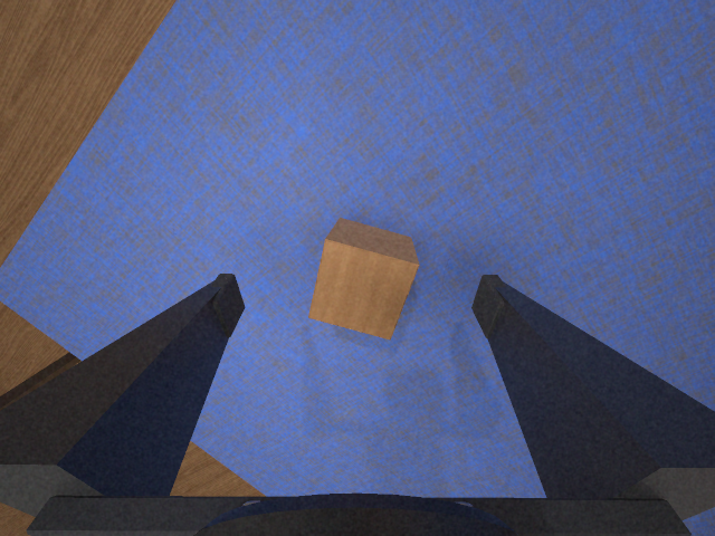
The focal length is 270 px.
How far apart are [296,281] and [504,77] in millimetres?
170

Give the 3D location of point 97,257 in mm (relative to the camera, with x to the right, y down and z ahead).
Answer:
(-194, -8, 204)

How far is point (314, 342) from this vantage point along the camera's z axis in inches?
8.55

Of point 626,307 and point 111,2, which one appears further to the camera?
point 111,2

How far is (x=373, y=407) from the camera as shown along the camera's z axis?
0.786 ft

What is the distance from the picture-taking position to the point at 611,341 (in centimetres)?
19.2

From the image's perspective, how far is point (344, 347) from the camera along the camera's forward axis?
21.7 centimetres

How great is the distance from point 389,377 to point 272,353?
0.10m

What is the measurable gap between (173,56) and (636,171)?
0.853 ft

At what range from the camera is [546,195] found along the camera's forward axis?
0.521 ft

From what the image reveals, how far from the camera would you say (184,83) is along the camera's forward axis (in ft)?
0.50

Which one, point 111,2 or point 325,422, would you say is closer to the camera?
point 325,422

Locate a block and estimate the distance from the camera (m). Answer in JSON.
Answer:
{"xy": [363, 278], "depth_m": 0.138}

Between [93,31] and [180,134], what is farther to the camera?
[93,31]

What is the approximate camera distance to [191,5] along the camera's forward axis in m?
0.14

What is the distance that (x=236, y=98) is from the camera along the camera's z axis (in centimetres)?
15.4

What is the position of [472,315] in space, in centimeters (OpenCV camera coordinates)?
(8.2, 3.4, 19.4)

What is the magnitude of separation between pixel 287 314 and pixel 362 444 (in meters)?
0.15
